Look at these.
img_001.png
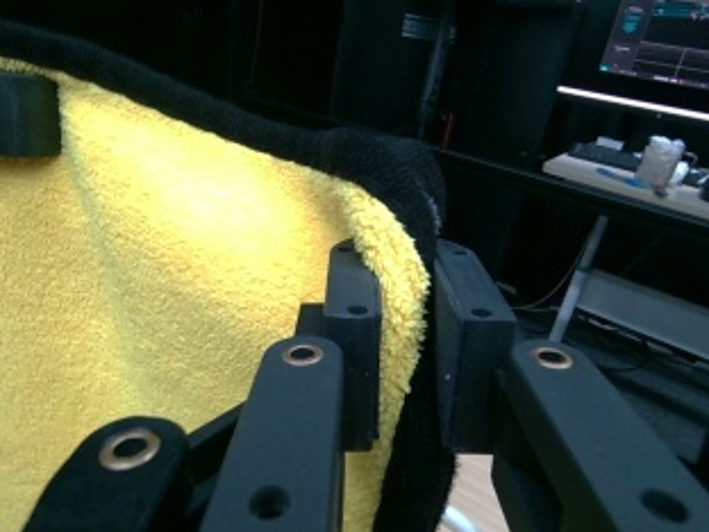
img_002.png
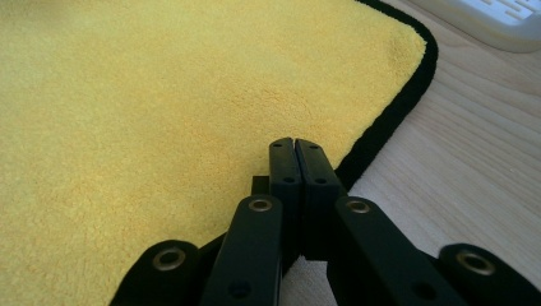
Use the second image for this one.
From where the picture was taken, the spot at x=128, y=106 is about 10.8 centimetres away.
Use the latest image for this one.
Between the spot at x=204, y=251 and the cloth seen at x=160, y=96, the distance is 7.6 centimetres.
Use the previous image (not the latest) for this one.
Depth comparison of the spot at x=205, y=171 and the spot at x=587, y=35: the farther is the spot at x=587, y=35.
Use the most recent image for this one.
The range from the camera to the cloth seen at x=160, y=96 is 11.3 centimetres.
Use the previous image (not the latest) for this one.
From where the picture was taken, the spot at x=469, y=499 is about 43.1 centimetres away.
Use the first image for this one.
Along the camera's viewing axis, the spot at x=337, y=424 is 5.5 centimetres out.
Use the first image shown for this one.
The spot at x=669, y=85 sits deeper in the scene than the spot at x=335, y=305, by 123.3 centimetres.
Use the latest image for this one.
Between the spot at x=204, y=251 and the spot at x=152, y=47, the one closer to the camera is the spot at x=204, y=251.
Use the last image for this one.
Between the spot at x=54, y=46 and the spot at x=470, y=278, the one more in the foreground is the spot at x=470, y=278.
